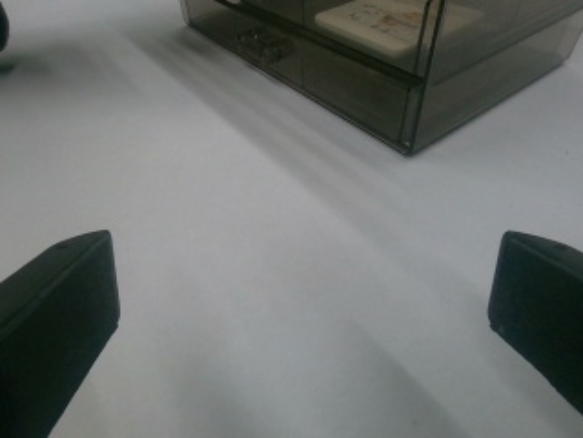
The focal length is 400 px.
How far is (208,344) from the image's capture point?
0.128 m

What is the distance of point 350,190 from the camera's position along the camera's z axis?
0.177 meters

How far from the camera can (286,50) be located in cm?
22.2

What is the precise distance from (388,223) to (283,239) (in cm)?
4.3

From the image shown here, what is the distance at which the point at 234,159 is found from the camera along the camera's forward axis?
0.194m

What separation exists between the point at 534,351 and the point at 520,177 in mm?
116

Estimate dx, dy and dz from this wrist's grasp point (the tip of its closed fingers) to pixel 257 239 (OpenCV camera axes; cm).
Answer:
(-1.4, 0.2, 4.6)

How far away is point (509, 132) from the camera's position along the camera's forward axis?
0.660 feet

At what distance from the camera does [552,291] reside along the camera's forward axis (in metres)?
0.077

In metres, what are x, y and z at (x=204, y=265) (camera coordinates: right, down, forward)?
(-0.034, 0.018, 0.151)

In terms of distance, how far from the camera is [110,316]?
7.8 centimetres

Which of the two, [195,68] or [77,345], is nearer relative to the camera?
[77,345]

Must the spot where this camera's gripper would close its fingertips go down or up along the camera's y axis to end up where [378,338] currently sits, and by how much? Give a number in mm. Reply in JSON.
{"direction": "down", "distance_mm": 32}

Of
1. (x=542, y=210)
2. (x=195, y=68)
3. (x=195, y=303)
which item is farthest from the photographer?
(x=195, y=68)

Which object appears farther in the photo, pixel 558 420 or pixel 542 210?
pixel 542 210

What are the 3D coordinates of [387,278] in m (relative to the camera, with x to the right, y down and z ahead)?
(0.034, 0.021, 0.145)

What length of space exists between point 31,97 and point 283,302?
22.9 centimetres

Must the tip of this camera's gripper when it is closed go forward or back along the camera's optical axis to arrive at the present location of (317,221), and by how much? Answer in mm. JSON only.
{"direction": "forward", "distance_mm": 52}

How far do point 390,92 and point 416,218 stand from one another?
0.057 meters

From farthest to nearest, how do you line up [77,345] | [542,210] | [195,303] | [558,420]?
[542,210]
[195,303]
[558,420]
[77,345]

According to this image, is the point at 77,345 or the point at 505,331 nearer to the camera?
the point at 77,345

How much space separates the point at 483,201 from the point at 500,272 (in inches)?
3.47

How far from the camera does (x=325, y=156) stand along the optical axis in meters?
0.194

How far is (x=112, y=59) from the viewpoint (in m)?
0.282

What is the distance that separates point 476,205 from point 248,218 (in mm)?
94

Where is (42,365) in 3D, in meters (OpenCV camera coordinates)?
(-0.038, 0.022, 0.057)

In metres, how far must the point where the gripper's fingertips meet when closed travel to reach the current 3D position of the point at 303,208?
0.058
